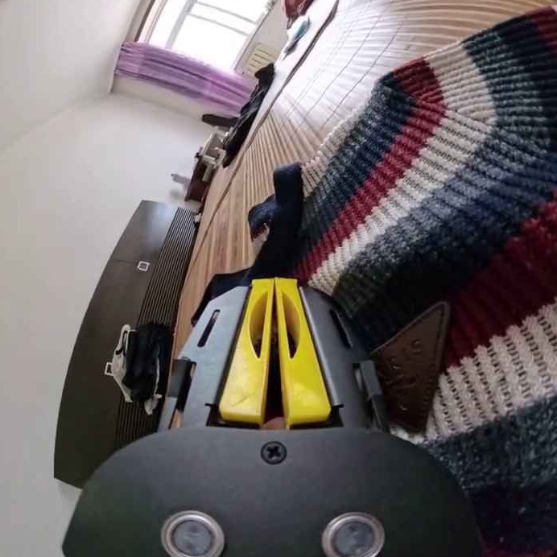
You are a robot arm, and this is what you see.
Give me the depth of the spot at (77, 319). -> The spot at (77, 319) sits about 1.4 meters away.
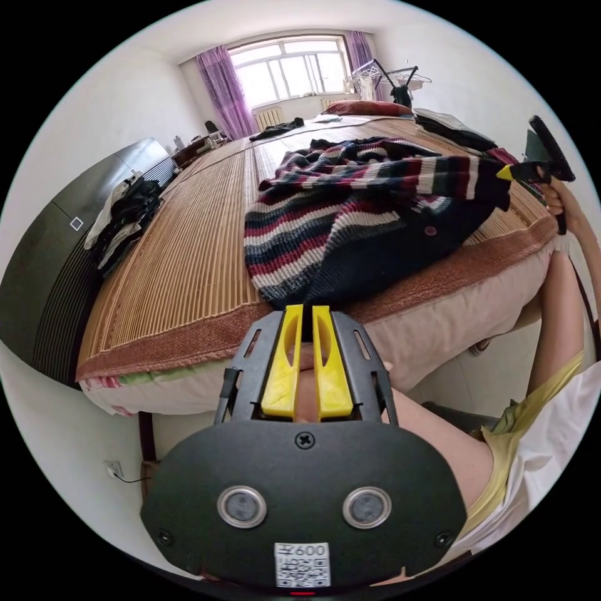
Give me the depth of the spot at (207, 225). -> The spot at (207, 225) sits about 0.5 meters away.
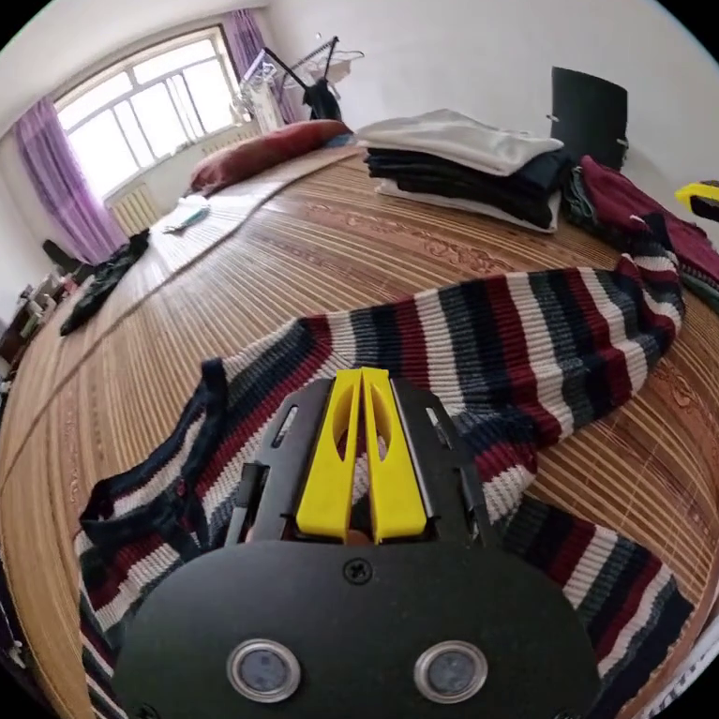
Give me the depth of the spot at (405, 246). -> The spot at (405, 246) sits about 0.4 meters away.
